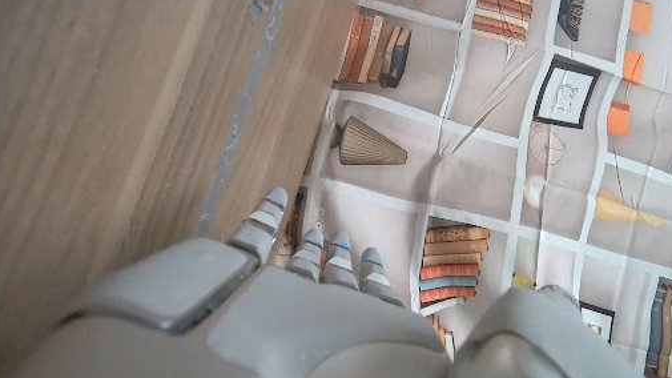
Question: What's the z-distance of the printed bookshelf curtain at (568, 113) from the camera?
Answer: About 51.0 centimeters.

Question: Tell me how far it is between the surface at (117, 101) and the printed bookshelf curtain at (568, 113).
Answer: I'd say 64.8 centimeters.

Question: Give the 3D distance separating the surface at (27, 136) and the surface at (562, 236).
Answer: Around 61.1 centimeters.

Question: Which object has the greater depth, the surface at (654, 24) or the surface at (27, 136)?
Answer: The surface at (654, 24) is further away.

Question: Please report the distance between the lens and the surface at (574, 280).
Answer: Its depth is about 45.5 centimeters.

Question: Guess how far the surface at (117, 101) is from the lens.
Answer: Looks like 14.4 centimeters.

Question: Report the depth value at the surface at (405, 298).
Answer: Roughly 47.2 centimeters.

